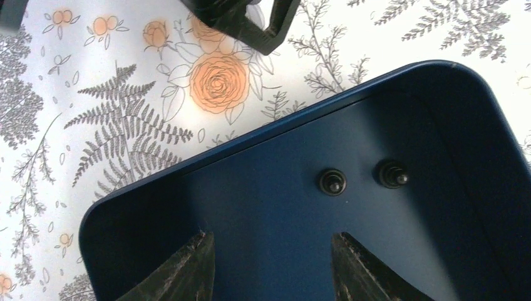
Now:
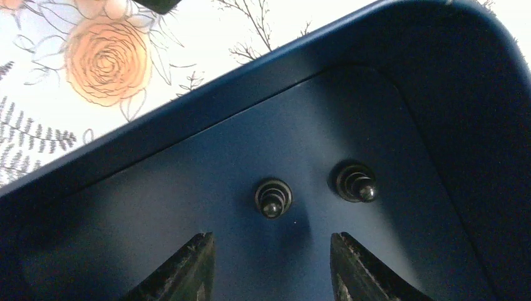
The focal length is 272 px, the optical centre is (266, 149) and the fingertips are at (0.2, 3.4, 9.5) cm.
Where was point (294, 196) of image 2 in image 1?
[348, 181]
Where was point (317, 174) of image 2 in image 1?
[365, 167]
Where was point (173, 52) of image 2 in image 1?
[265, 77]
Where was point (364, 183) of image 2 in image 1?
[399, 173]
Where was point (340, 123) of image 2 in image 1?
[382, 132]
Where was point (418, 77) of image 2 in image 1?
[440, 102]
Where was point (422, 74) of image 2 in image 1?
[443, 101]
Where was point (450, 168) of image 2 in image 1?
[464, 168]
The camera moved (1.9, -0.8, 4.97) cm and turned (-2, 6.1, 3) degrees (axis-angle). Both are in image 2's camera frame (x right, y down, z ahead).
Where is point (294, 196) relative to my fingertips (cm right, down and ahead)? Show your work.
Match in image 1: (348, 181)
Lens distortion: small
Without the rotation = (348, 181) rotated by (2, -6.1, -3) degrees = (318, 167)
Parallax in y = 167 − 196 = -29 px
Pixels from centre = 167 − 149 = 18 px
Depth = (focal length × move down − pixels from centre × move ahead) ÷ parallax = (272 × (-0.8) − 18 × 4.97) ÷ (-29) = (-217.6 − 89.46) ÷ (-29) = -307.06 ÷ (-29) = 10.6 cm
Right of the camera = (x − centre x) × depth ÷ focal length = (294 − 266) × 10.6 ÷ 272 = 1.1 cm
Down from the camera = (y − centre y) × depth ÷ focal length = (196 − 149) × 10.6 ÷ 272 = 1.8 cm
Offset = (right, down, depth) − fingertips = (1.1, 1.8, 10.6) − (0.2, 3.4, 9.5) = (0.9, -1.6, 1.1) cm
Between the fingers? no
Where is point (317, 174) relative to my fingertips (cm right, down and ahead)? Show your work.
Match in image 1: (365, 167)
Lens distortion: small
Without the rotation = (365, 167) rotated by (2, -6.1, -3) degrees = (334, 153)
Parallax in y = 153 − 174 = -21 px
Pixels from centre = 153 − 149 = 4 px
Depth = (focal length × move down − pixels from centre × move ahead) ÷ parallax = (272 × (-0.8) − 4 × 4.97) ÷ (-21) = (-217.6 − 19.88) ÷ (-21) = -237.48 ÷ (-21) = 11.3 cm
Right of the camera = (x − centre x) × depth ÷ focal length = (317 − 266) × 11.3 ÷ 272 = 2.1 cm
Down from the camera = (y − centre y) × depth ÷ focal length = (174 − 149) × 11.3 ÷ 272 = 1.0 cm
Offset = (right, down, depth) − fingertips = (2.1, 1.0, 11.3) − (0.2, 3.4, 9.5) = (1.9, -2.4, 1.8) cm
Between the fingers? no
